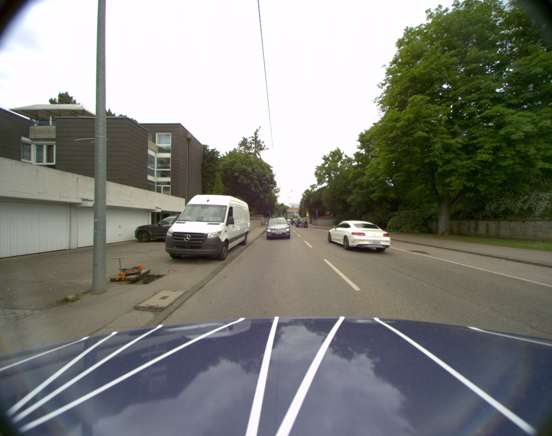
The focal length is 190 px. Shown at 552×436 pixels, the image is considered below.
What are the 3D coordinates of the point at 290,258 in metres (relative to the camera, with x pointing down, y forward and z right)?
(1.59, 8.14, 0.55)

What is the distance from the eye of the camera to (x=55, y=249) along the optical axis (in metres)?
8.54

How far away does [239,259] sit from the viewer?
8.05m

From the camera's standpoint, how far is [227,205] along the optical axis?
7.97 meters

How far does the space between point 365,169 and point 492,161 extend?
12507 millimetres

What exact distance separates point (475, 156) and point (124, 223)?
2304 cm

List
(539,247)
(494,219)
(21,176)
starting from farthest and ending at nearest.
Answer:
(494,219) → (539,247) → (21,176)

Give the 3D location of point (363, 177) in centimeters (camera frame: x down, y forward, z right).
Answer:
(-524, 2408, 1074)

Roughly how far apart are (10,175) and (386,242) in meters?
13.5

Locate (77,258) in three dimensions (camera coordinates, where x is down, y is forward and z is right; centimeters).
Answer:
(153, 769, -792)

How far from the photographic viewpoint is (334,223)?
4146 cm

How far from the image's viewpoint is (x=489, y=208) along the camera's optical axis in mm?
13434

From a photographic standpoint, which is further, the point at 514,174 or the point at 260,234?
the point at 260,234

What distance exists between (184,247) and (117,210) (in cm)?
879

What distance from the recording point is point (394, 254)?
7149mm

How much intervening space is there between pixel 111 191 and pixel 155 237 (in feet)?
11.2

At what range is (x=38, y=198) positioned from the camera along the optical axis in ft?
24.5

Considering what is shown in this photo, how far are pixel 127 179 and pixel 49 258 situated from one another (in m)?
8.57

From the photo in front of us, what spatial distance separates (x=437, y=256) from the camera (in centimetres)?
905

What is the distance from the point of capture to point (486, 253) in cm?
929

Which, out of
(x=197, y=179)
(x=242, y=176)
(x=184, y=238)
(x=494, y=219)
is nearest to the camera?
(x=184, y=238)

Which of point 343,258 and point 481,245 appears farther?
point 481,245

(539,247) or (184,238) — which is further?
(539,247)
